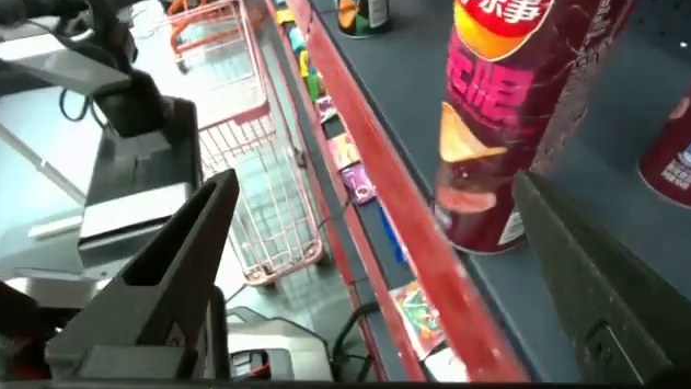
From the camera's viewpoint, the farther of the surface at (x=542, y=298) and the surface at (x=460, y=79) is the surface at (x=542, y=298).
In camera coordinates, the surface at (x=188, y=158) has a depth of fifty-three centimetres.
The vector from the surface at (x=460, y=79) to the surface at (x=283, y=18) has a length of one hundred thirty-eight centimetres.
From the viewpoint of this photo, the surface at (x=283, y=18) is one hundred thirty-four centimetres away.
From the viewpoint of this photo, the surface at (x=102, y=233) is forty-three centimetres away.
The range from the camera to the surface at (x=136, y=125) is fifty-two centimetres.
